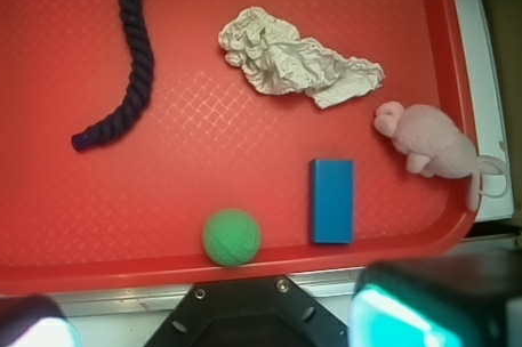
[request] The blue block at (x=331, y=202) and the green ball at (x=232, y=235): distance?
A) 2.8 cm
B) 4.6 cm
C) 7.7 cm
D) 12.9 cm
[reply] C
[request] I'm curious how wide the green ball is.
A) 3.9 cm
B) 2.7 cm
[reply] A
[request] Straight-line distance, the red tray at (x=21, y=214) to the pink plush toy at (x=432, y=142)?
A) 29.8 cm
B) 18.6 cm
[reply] A
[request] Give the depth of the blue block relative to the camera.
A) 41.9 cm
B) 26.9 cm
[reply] B
